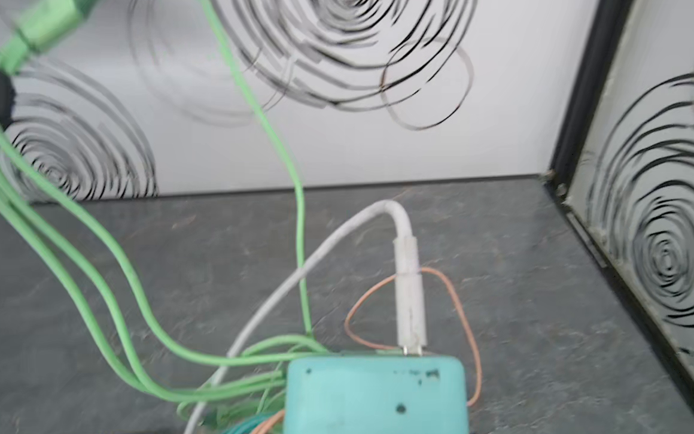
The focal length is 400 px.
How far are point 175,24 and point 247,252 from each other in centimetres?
27.8

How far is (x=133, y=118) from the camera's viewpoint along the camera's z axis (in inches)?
22.97

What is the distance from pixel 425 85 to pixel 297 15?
184 mm

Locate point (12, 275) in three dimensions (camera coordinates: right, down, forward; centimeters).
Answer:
(-39.1, 6.5, 49.4)

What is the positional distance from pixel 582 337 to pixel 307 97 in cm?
42.9

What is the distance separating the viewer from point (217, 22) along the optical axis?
0.514 meters

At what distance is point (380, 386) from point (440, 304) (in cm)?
34.6

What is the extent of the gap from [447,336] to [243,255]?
0.842ft

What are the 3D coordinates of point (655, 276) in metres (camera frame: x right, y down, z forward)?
(0.350, 0.063, 0.432)

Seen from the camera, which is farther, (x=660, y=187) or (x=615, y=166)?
(x=615, y=166)

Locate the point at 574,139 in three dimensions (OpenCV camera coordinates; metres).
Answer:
(0.329, -0.104, 0.564)

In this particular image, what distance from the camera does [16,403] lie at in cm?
36.6

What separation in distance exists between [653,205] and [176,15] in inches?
23.66

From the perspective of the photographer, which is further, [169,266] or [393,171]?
[393,171]

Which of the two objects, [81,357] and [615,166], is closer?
[81,357]

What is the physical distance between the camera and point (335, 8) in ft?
1.642

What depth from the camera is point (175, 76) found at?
1.808ft

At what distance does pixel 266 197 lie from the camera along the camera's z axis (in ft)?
1.918

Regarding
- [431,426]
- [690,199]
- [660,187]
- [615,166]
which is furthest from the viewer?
[615,166]

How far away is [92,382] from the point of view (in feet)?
1.235

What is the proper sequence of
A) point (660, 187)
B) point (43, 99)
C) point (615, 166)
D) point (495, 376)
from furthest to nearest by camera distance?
point (43, 99) > point (615, 166) > point (660, 187) > point (495, 376)

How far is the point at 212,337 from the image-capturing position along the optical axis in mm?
405

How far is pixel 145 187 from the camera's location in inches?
25.18
